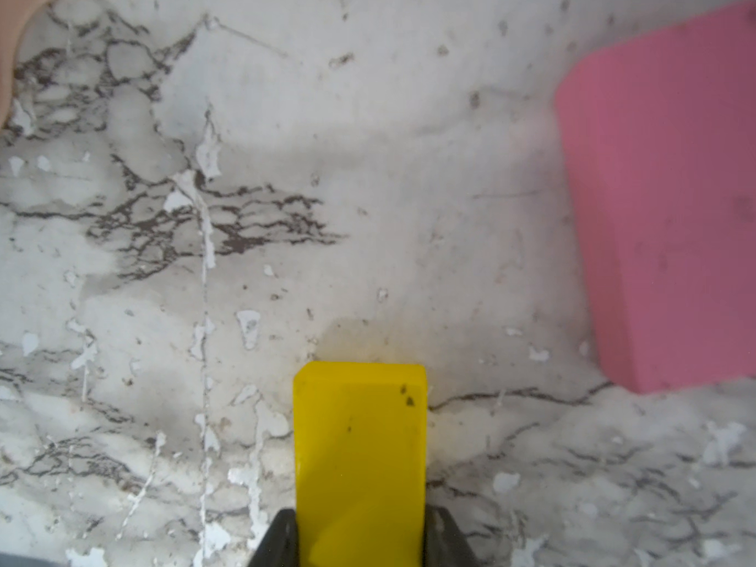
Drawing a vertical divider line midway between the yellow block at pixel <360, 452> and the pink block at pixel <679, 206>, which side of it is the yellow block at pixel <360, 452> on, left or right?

left

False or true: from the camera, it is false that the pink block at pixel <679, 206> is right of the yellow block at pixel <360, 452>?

false

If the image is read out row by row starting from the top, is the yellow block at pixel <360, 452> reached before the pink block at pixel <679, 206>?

no

